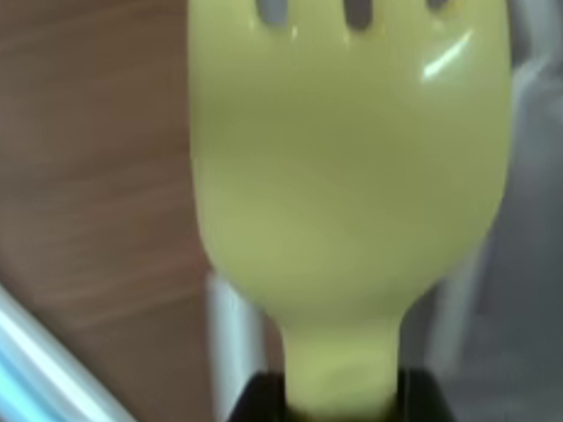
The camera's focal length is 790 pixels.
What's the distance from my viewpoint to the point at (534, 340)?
I'd estimate 12.5 in.
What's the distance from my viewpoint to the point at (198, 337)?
I'd estimate 11.9 in.
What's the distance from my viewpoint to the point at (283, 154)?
I'd estimate 3.2 in.
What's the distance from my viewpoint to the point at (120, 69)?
I'd estimate 11.6 in.
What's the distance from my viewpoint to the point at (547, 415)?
I'd estimate 12.6 in.
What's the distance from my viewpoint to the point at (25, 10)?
I'd estimate 11.4 in.
